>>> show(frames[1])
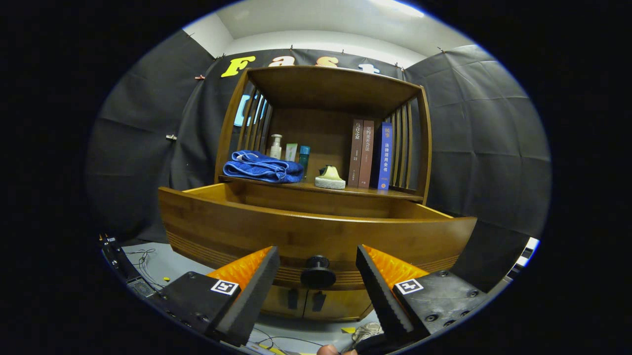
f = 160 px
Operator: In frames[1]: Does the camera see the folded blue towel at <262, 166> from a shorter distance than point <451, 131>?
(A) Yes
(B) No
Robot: A
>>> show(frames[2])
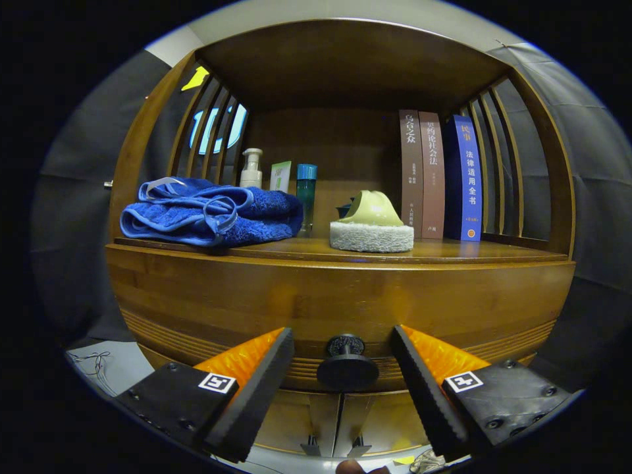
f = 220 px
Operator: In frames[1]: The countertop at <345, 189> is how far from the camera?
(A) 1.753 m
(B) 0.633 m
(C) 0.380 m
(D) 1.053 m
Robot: C
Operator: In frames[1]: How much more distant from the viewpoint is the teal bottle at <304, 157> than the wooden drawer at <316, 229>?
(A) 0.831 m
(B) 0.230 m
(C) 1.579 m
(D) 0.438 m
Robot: D
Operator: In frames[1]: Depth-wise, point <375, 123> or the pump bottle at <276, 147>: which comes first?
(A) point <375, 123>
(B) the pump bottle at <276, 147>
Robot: B
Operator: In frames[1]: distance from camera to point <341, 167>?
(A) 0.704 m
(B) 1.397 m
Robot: A
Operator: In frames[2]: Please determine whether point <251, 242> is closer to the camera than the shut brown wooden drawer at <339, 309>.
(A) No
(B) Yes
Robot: A
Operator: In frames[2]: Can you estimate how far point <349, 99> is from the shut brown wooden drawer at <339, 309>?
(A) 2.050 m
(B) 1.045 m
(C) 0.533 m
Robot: C
